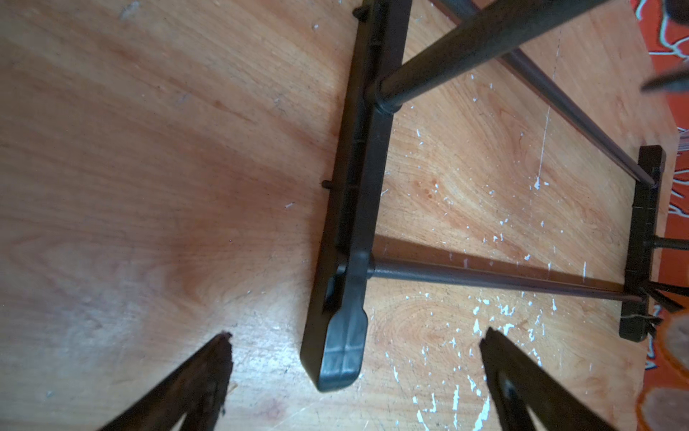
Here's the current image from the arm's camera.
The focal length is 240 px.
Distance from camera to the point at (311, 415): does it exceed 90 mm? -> Yes.
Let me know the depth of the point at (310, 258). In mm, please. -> About 144 mm.
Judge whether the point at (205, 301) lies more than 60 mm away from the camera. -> Yes.
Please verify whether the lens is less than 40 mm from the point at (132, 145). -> No.
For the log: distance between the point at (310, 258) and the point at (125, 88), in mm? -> About 113 mm.
